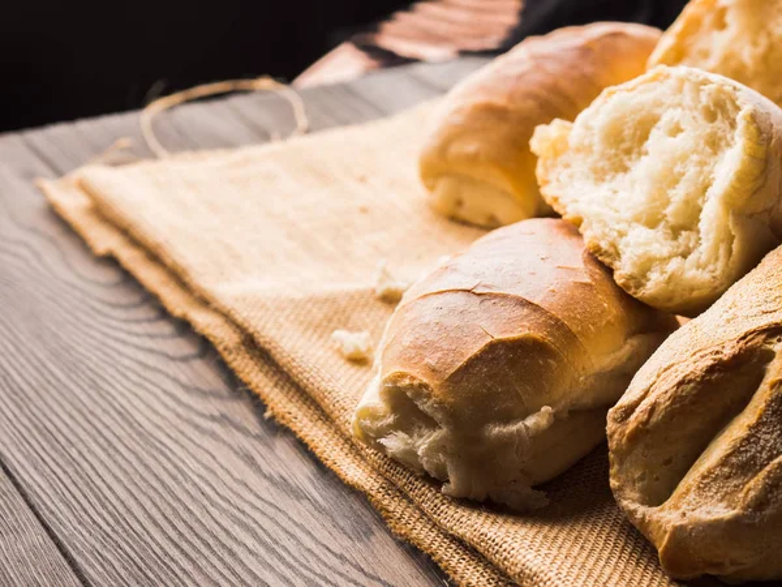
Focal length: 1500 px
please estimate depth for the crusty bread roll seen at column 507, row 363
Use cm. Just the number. 54.9
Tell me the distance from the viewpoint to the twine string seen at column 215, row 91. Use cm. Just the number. 93.6
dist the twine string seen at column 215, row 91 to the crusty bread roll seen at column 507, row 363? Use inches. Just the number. 17.4
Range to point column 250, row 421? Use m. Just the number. 0.618
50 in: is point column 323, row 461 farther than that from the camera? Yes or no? No
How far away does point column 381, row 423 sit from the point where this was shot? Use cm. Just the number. 56.2
